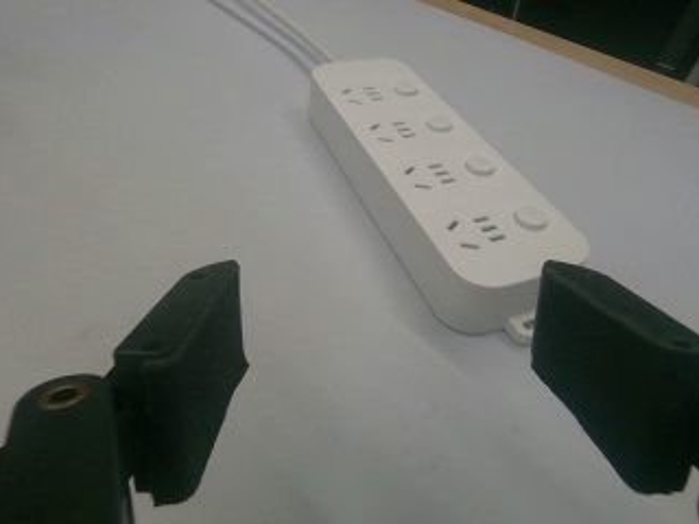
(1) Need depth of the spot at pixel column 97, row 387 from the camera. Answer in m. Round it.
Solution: 0.06 m or so.
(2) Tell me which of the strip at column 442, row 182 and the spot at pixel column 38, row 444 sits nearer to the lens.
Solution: It looks like the spot at pixel column 38, row 444 is nearer.
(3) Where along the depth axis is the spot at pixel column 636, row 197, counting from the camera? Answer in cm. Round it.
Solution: Somewhere near 28 cm.
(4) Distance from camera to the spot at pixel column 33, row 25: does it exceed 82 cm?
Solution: No.
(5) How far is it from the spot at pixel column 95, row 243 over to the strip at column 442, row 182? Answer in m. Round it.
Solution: Estimated: 0.17 m.
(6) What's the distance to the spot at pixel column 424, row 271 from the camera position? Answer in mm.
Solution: I'd estimate 208 mm.
